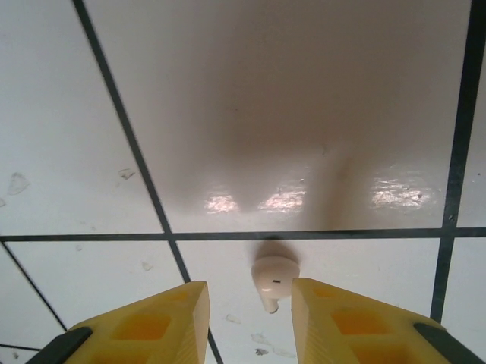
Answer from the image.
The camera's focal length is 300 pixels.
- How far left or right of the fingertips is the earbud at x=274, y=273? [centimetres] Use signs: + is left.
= -0.9
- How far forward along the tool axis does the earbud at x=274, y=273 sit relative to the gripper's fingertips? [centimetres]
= 1.4
